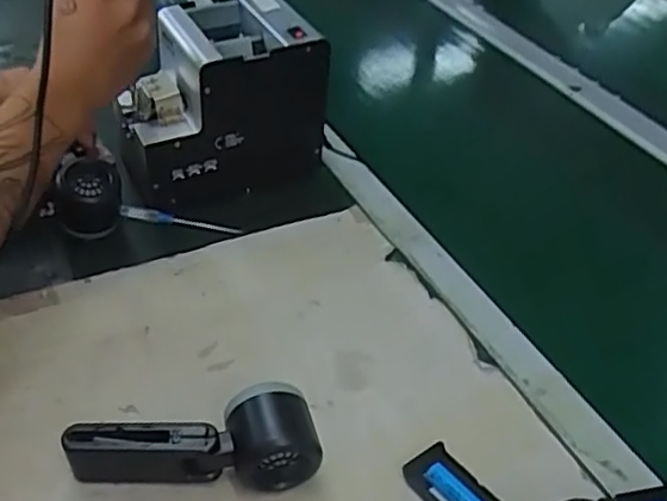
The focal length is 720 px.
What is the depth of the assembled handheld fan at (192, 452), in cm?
48.3
